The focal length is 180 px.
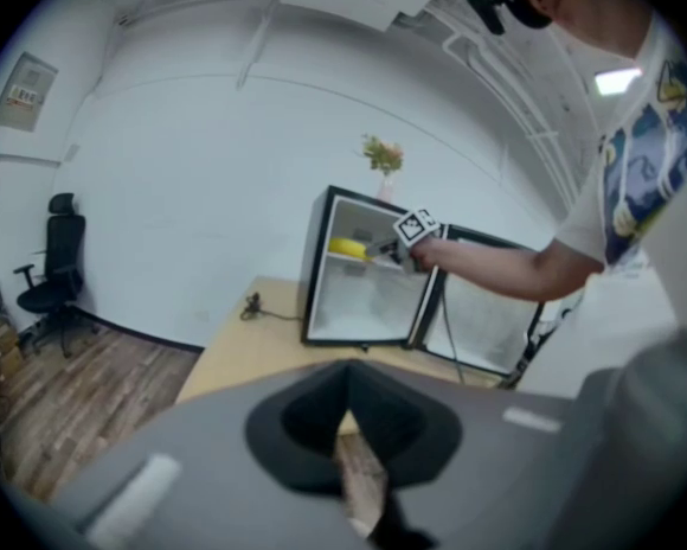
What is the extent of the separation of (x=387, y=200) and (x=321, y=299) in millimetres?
462

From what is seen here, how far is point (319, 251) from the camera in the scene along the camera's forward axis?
467 millimetres

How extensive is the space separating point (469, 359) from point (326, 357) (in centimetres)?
47.6

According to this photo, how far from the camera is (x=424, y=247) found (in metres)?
0.402

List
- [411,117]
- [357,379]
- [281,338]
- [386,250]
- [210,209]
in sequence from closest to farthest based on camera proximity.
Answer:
[357,379], [386,250], [281,338], [210,209], [411,117]

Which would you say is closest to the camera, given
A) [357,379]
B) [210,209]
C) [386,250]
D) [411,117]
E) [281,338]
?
[357,379]

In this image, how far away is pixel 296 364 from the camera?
46.5 cm

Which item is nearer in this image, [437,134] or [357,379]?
[357,379]

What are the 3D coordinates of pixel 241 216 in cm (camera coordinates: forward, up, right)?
(102.5, 37.5, -65.7)

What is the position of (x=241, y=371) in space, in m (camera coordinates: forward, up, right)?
(0.382, -0.243, -0.257)

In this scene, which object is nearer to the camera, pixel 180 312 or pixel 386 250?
pixel 386 250

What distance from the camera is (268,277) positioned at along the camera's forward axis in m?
1.136

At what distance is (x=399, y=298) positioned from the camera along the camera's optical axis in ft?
2.370

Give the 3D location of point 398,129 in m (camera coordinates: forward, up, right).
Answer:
(1.115, 1.120, 0.423)

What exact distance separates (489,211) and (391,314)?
5.822ft

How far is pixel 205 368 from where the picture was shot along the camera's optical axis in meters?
0.350

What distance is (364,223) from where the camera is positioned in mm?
694

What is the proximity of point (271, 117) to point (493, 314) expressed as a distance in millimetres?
1579

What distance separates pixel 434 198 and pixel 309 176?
39.40 inches

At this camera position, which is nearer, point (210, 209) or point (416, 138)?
point (210, 209)

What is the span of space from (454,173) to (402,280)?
4.380ft

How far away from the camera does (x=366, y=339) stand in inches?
23.22

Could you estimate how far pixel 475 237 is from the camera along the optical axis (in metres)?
0.479
